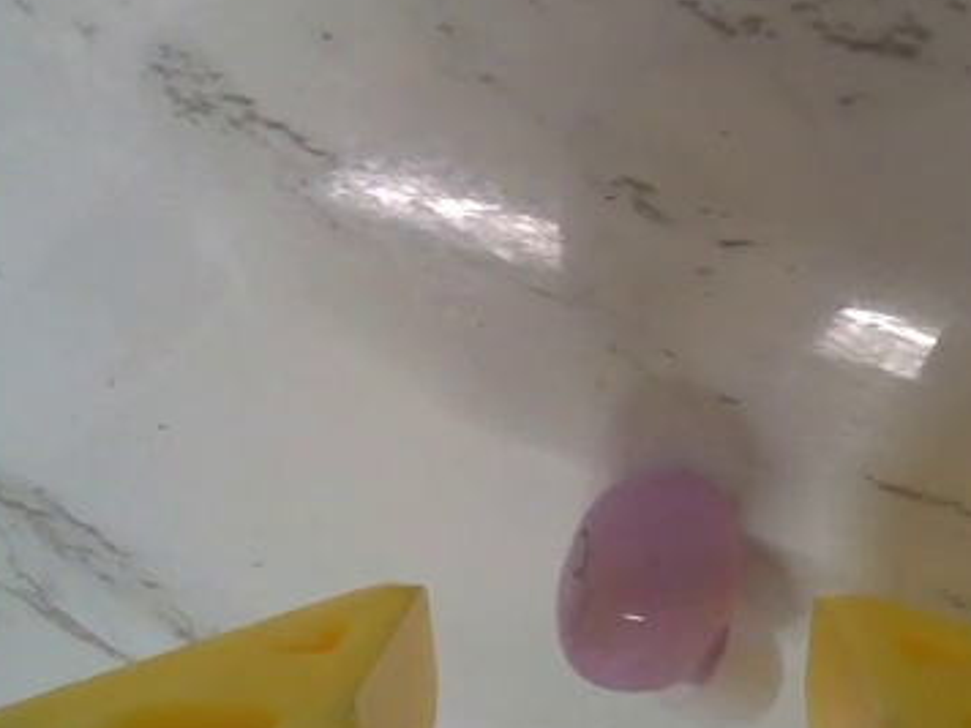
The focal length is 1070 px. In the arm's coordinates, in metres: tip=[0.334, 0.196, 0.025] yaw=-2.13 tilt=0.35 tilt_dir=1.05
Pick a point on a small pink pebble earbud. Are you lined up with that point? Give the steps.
Small pink pebble earbud: pixel (655, 557)
Spot straight below the gripper: (632, 623)
Offset right in the picture ≈ 0.002 m
Offset up in the picture ≈ 0.007 m
Picture right, in the arm's axes = (cos(yaw), sin(yaw)) = (cos(-2.13), sin(-2.13)) = (-0.531, -0.848)
Picture up, in the arm's axes = (-sin(yaw), cos(yaw)) = (0.848, -0.531)
Move = offset right * picture right + offset up * picture up = 0.002 * (-0.531, -0.848) + 0.007 * (0.848, -0.531) = (0.005, -0.005) m
Target = tip + move = (0.334, 0.196) + (0.005, -0.005) = (0.339, 0.191) m
Length of the move = sqrt(0.005^2 + (-0.005)^2) = 0.007 m
Lined up (within 0.02 m)? 0.007 < 0.02, so yes
